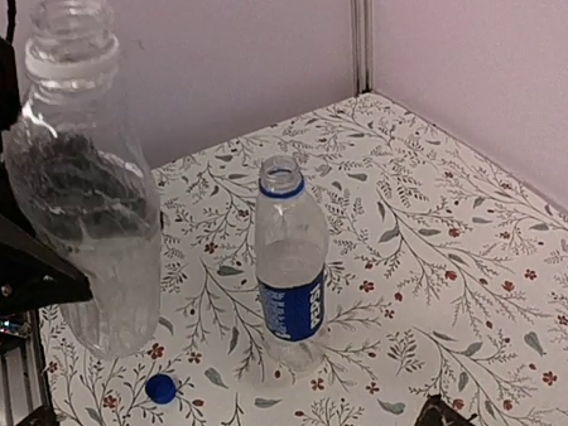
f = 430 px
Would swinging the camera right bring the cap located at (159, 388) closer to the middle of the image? No
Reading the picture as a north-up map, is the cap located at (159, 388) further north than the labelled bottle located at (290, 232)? No
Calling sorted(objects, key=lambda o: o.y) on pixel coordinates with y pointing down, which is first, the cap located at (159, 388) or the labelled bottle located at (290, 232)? The labelled bottle
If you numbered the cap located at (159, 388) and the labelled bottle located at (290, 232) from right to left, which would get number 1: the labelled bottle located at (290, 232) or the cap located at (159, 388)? The labelled bottle
